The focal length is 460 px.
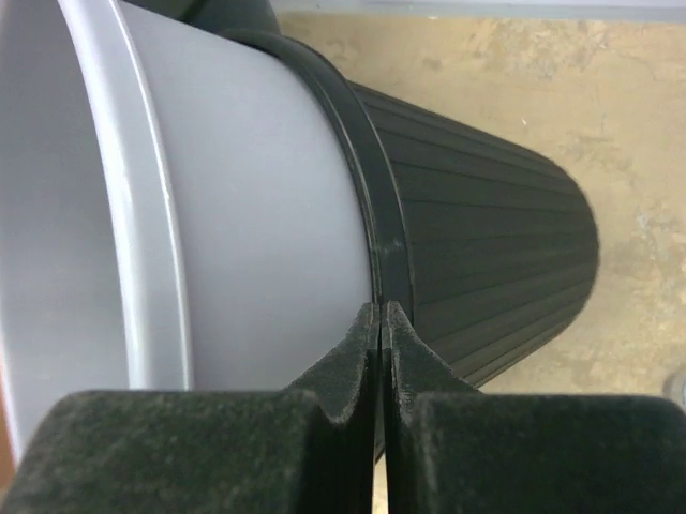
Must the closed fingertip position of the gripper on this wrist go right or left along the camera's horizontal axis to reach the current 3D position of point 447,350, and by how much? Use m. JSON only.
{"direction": "right", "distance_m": 0.029}

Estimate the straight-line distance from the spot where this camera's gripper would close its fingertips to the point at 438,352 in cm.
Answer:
4.0

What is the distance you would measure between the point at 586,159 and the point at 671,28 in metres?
0.202

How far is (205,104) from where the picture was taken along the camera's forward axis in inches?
4.90

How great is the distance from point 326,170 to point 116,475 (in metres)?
0.122

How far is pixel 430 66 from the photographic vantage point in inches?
22.30

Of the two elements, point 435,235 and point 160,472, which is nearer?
point 160,472

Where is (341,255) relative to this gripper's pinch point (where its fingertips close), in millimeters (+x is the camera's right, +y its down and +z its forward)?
(-12, -18, -6)

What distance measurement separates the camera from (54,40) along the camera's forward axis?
0.689 ft

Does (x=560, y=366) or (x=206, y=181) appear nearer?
(x=206, y=181)

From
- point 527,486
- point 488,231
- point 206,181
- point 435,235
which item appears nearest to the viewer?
point 527,486

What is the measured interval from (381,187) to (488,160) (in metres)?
0.100

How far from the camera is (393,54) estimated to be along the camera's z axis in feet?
1.904

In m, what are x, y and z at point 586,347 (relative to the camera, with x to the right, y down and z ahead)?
(0.253, 0.094, 0.455)

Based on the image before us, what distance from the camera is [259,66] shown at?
154 mm

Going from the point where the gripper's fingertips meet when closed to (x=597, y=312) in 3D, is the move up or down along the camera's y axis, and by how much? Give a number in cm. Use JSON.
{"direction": "down", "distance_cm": 4.0}

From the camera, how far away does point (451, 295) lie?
18.0 cm

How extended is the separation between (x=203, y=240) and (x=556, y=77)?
1.803 feet

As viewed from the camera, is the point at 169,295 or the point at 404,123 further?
the point at 404,123

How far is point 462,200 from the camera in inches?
7.61

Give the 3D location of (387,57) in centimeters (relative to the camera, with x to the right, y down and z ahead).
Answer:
(5.7, -25.1, 58.1)

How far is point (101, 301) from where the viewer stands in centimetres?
25.9

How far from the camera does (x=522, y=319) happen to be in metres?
0.233

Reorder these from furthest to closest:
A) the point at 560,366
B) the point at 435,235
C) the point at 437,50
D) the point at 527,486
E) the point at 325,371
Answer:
the point at 437,50, the point at 560,366, the point at 435,235, the point at 325,371, the point at 527,486

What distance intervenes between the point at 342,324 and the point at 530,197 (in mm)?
149

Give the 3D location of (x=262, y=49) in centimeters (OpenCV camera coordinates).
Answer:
(-3.0, -7.8, 17.8)

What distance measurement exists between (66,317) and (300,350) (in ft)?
0.584
